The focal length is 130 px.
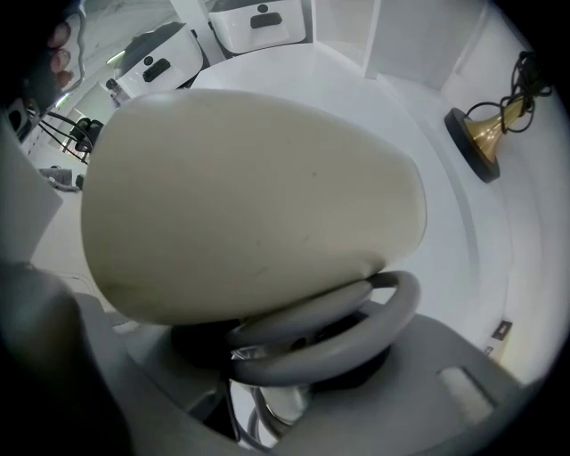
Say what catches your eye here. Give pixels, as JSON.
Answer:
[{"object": "hair dryer", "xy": [250, 206]}]

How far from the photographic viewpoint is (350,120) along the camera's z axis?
127 mm

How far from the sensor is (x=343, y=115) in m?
0.13

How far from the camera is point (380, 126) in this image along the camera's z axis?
0.12 meters
